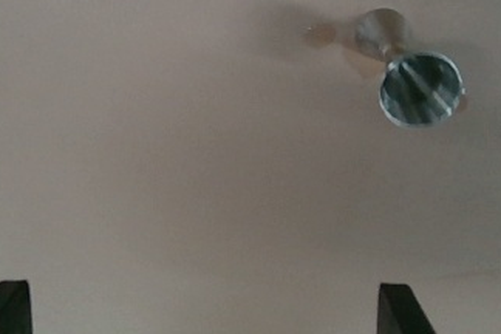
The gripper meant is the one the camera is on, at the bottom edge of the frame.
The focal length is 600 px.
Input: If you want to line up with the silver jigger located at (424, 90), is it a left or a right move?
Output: Right
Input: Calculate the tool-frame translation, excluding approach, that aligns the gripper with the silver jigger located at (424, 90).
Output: 4.8 inches right; 1.8 inches up
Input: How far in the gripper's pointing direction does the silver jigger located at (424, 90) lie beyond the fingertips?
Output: 8.3 inches
